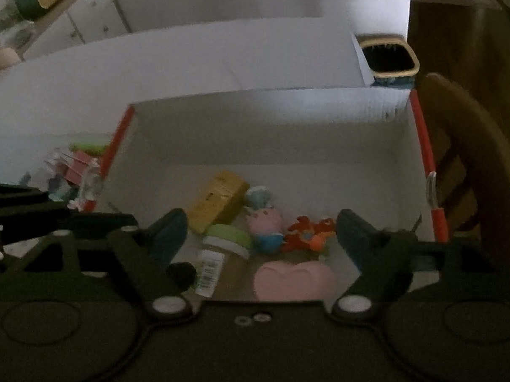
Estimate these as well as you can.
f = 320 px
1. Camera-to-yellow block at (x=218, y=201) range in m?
About 0.297 m
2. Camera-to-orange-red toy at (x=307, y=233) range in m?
About 0.264 m
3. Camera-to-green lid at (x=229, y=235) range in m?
About 0.261 m
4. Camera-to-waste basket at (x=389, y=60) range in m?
About 1.096 m
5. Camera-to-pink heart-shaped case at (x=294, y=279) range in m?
About 0.230 m
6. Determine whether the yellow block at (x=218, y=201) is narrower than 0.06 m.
Yes
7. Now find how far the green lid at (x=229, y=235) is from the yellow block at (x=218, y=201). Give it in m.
About 0.045 m
